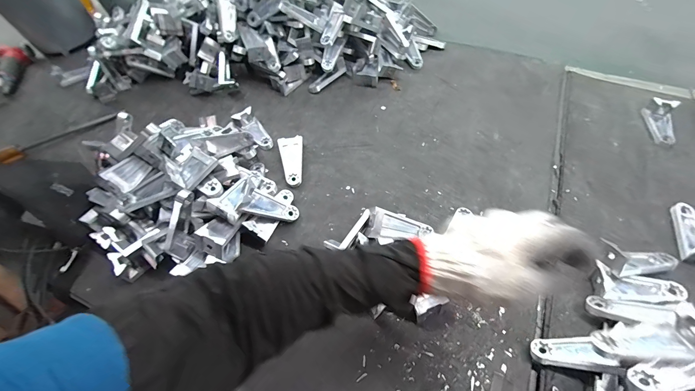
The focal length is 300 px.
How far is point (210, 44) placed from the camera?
67.5cm

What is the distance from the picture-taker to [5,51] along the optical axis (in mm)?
728

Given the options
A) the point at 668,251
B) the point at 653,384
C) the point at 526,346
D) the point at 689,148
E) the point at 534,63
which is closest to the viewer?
the point at 653,384

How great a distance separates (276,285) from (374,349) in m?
0.198

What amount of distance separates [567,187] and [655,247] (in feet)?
0.438

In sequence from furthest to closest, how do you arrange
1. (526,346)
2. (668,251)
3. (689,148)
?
(689,148) → (668,251) → (526,346)

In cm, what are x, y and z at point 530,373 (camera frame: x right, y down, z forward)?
(21.7, 21.0, 35.8)

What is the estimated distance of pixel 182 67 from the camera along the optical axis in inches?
27.21

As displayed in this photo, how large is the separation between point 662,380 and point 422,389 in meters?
0.225

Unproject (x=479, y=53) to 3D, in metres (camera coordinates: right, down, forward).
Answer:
(0.297, -0.320, 0.683)

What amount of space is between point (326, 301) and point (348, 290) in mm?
22

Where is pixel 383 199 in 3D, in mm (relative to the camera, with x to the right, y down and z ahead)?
(59, 6, 503)

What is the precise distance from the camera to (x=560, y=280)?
1.348ft

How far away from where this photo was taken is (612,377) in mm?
327

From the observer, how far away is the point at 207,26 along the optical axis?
62.0 centimetres

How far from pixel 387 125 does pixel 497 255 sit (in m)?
0.403

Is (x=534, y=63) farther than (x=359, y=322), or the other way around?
(x=534, y=63)

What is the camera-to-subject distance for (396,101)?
2.102 feet

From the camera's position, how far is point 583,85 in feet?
2.072

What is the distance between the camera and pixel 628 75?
0.666 metres

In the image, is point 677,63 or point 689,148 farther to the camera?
point 677,63

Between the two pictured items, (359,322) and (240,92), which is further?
(240,92)

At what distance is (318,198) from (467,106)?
0.355m
